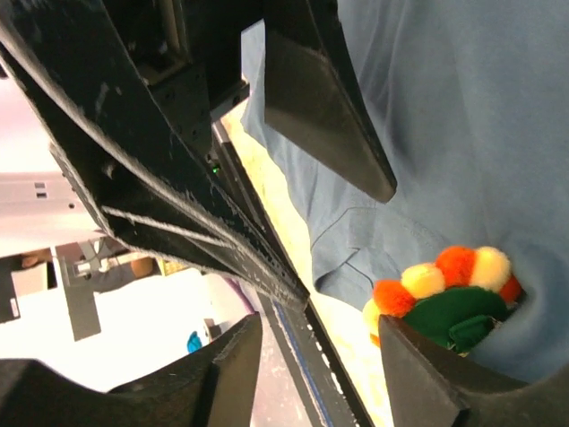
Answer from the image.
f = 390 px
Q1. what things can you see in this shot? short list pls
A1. black gripper parts, blue-grey cloth, green item with orange and yellow pom-poms, pale floor

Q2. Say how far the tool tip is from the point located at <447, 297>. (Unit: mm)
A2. 47 mm

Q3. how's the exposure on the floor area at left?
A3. very bright, nearly washed out

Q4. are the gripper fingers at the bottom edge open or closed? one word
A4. open

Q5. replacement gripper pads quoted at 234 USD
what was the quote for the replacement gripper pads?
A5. The replacement gripper pads were quoted at 234 USD.

